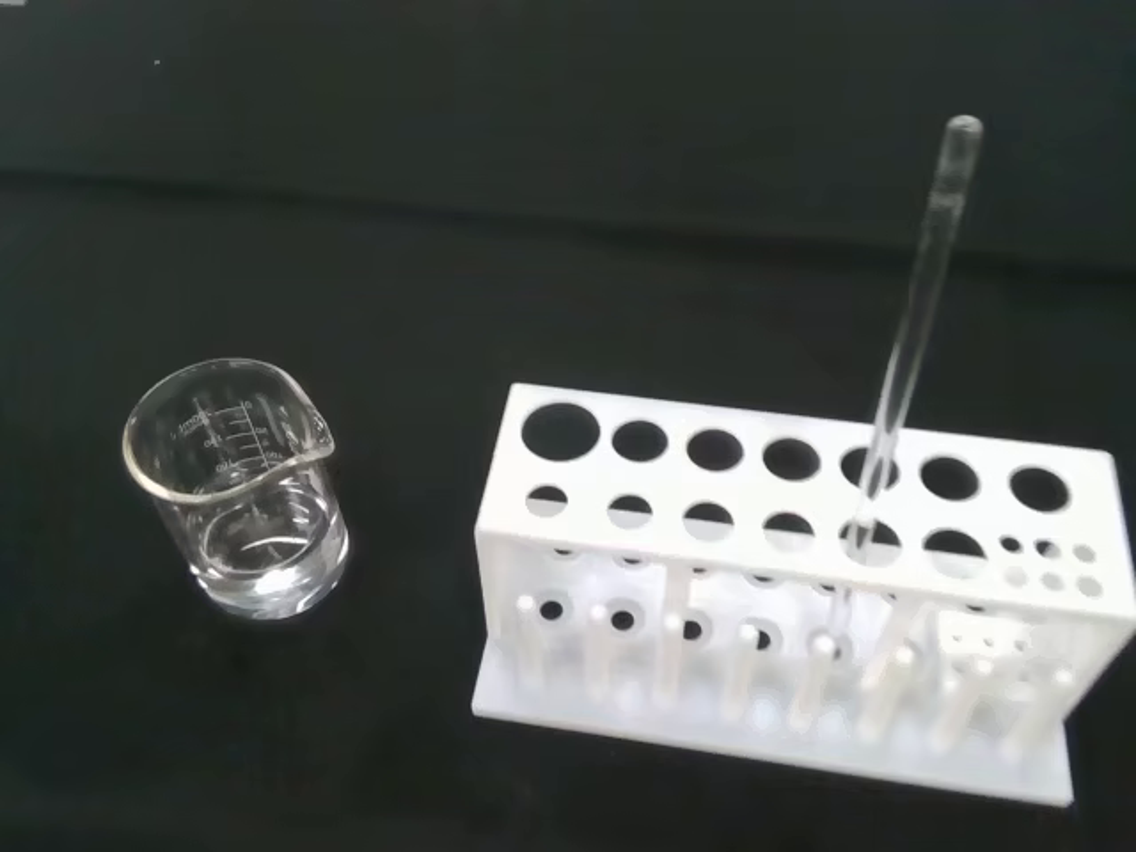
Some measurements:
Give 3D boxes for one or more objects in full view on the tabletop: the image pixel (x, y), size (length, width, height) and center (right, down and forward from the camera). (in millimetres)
- glass beaker: [231, 453]; [65, 64, 97]; [-129, 31, 443] mm

